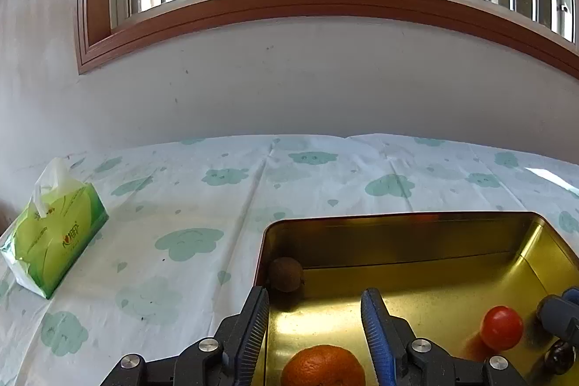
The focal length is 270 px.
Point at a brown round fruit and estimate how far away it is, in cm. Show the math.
Pixel: (284, 271)
Edge pixels: (285, 257), (285, 292)
Size in pixels = 292 - 257 = 35 px
Actual size ≈ 2.4 cm
Depth = focal length * actual size / size in pixels = 270 * 2.4 / 35 = 18.5 cm
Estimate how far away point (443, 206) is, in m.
0.273
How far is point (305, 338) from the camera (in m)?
0.158
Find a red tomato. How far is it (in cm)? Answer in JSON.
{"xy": [503, 325], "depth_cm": 12.8}
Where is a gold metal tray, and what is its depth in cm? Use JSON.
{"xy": [439, 269], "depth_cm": 19.8}
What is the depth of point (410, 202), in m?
0.278
